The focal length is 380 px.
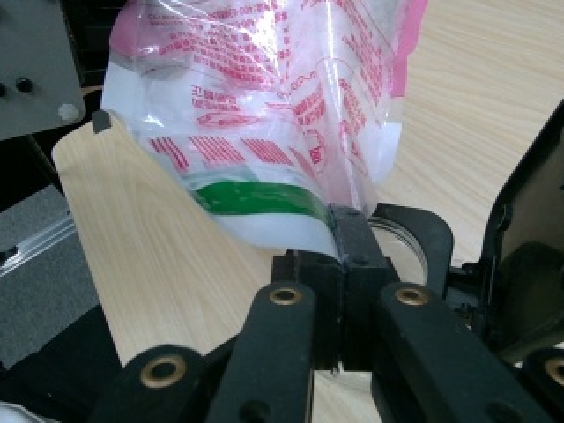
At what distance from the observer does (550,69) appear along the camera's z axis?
329mm

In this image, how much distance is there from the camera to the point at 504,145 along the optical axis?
293 mm

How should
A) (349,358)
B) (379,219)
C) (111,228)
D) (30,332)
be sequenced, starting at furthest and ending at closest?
1. (30,332)
2. (111,228)
3. (379,219)
4. (349,358)

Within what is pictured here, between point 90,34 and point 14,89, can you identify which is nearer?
point 14,89

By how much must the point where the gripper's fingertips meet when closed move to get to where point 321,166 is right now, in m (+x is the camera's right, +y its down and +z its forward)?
(0.001, -0.022, 0.019)

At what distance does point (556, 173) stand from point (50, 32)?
150 millimetres

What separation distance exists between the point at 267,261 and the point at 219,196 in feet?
0.640

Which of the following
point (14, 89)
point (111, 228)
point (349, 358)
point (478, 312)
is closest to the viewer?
point (349, 358)

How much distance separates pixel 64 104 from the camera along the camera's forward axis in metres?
0.123

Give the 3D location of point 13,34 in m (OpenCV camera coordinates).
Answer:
(-0.074, -0.049, 0.107)

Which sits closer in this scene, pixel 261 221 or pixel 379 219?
pixel 261 221

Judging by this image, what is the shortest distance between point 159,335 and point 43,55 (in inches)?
8.14

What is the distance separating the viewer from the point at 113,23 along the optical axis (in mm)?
160

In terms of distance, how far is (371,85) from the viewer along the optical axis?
0.142 m

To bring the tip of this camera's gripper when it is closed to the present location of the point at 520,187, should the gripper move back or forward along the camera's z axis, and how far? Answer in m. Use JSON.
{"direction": "forward", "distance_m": 0.024}

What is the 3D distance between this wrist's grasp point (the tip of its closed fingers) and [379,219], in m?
0.081

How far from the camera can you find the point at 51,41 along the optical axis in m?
0.113

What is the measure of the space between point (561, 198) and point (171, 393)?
0.101 m

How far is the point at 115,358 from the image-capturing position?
1.141ft

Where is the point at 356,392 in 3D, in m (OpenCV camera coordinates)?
(0.043, 0.103, 0.216)

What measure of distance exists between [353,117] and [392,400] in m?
0.094

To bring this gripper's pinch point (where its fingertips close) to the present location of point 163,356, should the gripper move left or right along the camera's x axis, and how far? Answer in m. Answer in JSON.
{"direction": "left", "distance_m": 0.031}

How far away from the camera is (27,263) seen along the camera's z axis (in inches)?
49.10

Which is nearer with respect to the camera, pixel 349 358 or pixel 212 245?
pixel 349 358

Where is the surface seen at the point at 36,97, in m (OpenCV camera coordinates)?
(-0.075, -0.035, 0.118)

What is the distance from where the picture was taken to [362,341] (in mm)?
82
